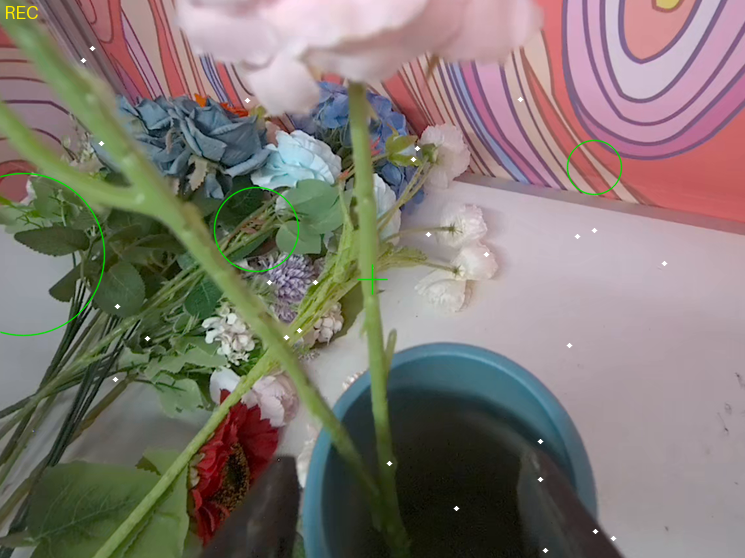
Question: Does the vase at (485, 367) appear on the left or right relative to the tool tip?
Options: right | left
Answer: right

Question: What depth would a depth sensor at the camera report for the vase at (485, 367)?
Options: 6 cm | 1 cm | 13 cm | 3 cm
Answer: 13 cm

